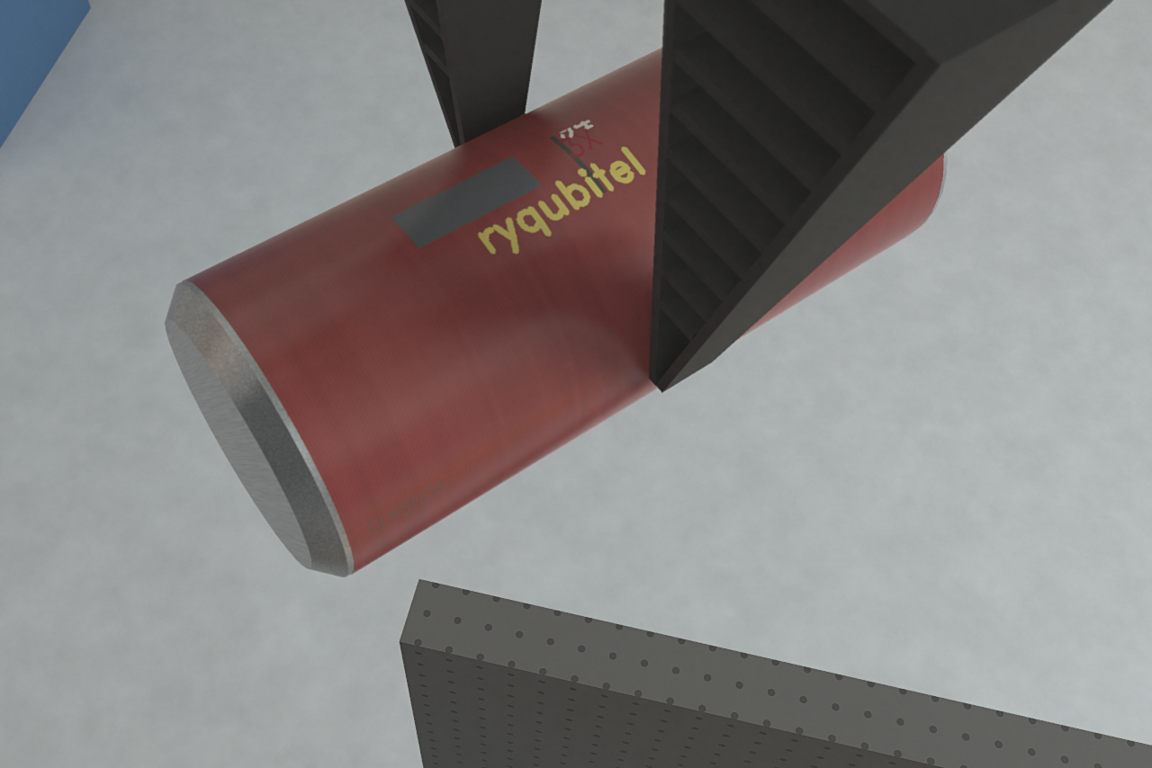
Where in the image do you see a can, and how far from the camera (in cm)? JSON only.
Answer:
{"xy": [452, 322], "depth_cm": 18.6}

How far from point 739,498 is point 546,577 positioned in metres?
0.282

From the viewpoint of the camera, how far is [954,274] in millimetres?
1919

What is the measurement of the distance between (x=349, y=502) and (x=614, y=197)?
62 mm

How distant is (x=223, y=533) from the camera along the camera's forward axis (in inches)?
64.25

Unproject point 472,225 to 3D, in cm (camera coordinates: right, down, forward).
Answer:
(-1.6, -2.4, 19.2)

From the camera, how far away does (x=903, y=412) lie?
1.781 meters

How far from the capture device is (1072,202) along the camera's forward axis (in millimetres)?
2009

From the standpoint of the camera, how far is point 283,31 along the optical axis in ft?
7.013

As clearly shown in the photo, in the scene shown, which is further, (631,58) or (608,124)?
(631,58)

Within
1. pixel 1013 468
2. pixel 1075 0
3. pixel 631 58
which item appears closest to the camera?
pixel 1075 0

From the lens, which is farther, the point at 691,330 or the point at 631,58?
the point at 631,58

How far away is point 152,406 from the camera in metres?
1.729

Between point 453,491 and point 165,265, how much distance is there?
1.773m

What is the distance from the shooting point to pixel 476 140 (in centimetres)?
21.0

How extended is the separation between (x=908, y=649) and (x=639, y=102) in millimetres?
1488

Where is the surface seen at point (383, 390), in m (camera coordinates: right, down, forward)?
(-0.027, 0.001, 0.182)

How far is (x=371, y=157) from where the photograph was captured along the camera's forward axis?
1992 millimetres
